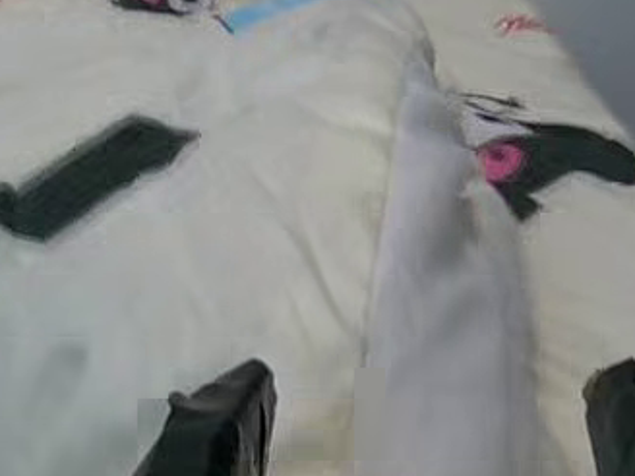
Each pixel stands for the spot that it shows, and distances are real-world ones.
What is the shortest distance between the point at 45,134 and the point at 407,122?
170 mm

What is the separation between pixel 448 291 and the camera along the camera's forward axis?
0.182m

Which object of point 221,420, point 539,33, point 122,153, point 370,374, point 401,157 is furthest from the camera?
point 539,33

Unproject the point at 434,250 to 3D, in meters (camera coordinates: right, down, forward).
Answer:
(0.028, 0.003, 0.189)

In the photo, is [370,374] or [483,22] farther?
[483,22]

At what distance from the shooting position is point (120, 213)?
8.71 inches

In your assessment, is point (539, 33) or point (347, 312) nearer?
point (347, 312)

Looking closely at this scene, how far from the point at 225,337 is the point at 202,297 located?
1.6 cm

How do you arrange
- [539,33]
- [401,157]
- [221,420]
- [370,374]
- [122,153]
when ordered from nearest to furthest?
[221,420]
[370,374]
[401,157]
[122,153]
[539,33]

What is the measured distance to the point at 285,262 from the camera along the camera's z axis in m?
0.179

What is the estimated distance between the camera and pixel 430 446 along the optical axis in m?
0.146

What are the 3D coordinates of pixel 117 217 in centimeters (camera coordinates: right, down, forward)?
(-5.5, -0.5, 22.1)

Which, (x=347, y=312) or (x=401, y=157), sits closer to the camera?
(x=347, y=312)

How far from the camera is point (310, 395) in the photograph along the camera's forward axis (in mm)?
147

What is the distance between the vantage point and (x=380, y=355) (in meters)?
0.156

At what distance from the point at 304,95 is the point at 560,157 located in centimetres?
29.0

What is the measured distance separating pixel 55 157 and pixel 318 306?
0.552 feet

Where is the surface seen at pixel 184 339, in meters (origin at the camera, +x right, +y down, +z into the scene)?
(-0.028, 0.021, 0.166)

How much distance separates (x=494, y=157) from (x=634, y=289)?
16.6 cm

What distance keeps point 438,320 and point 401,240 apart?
22 millimetres

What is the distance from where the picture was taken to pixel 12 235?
244mm

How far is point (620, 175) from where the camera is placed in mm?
480

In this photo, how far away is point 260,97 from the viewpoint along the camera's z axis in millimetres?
276
